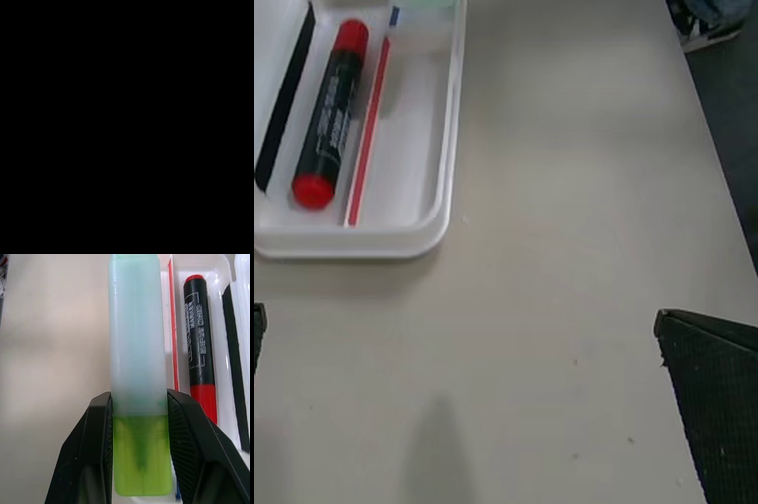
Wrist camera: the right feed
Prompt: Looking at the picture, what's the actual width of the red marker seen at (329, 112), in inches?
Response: 0.6in

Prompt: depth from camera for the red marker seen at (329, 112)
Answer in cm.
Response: 25.6cm

